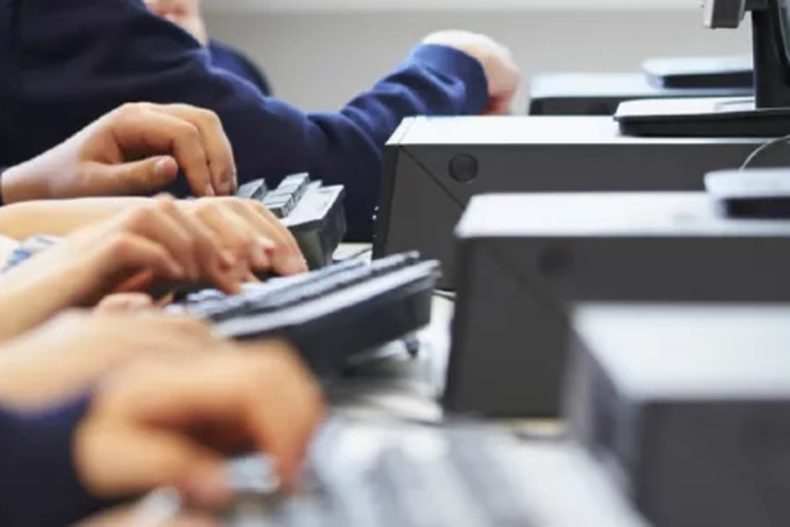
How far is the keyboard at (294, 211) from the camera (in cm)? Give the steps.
Opposite edges: (238, 195), (344, 195)
Actual size ≈ 6.5 cm
Size in pixels = 344 − 238 = 106 px
Focal length ≈ 4130 px
Distance from the camera = focal length × actual size ÷ size in pixels = 4130 × 6.5 ÷ 106 = 253.3 cm
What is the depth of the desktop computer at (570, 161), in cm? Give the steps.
Opposite edges: (385, 145), (764, 145)
Actual size ≈ 22.2 cm
Size in pixels = 764 − 385 = 379 px
Distance from the camera = focal length × actual size ÷ size in pixels = 4130 × 22.2 ÷ 379 = 241.9 cm
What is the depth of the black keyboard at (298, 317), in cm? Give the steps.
Opposite edges: (213, 329), (441, 273)
Actual size ≈ 11.7 cm
Size in pixels = √((441 − 213)² + (329 − 273)²) = 235 px
Distance from the camera = focal length × actual size ÷ size in pixels = 4130 × 11.7 ÷ 235 = 205.6 cm
